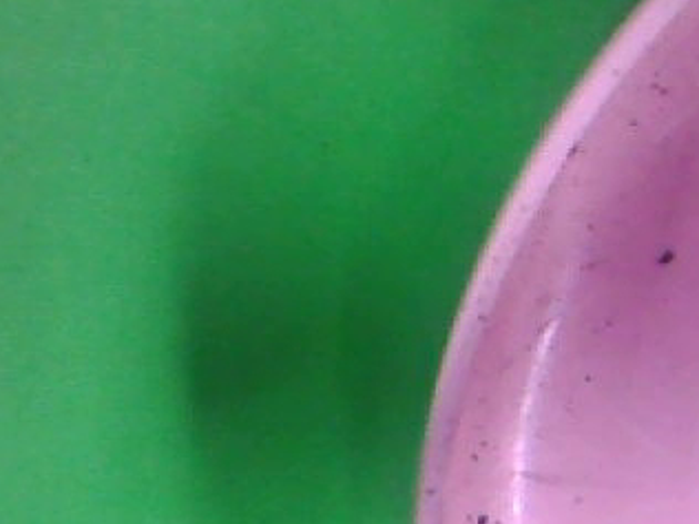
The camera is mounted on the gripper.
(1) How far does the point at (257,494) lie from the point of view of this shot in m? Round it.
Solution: 0.16 m
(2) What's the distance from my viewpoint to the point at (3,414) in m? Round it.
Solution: 0.16 m
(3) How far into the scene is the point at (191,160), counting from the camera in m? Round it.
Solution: 0.15 m
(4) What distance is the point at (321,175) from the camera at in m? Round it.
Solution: 0.15 m
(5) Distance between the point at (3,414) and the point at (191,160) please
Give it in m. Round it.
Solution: 0.04 m
